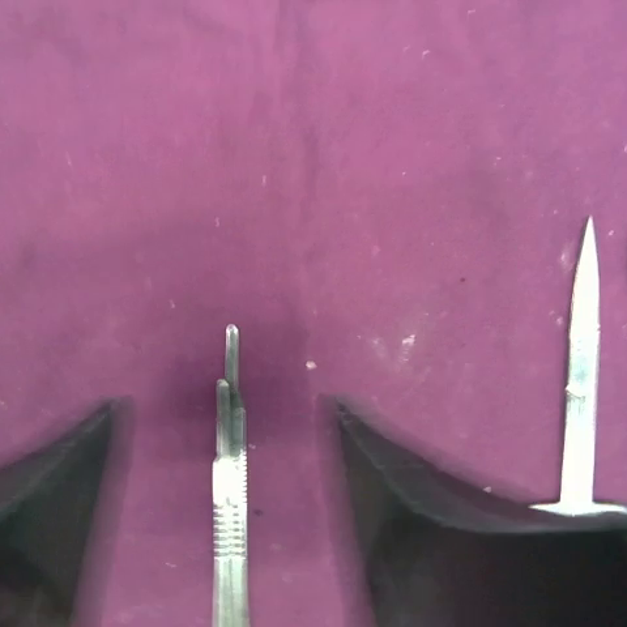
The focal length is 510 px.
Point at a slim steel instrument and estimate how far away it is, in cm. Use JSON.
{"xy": [230, 497], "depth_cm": 18.6}
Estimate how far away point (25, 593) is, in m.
0.074
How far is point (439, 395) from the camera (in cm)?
18.7
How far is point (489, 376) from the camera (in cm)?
18.7
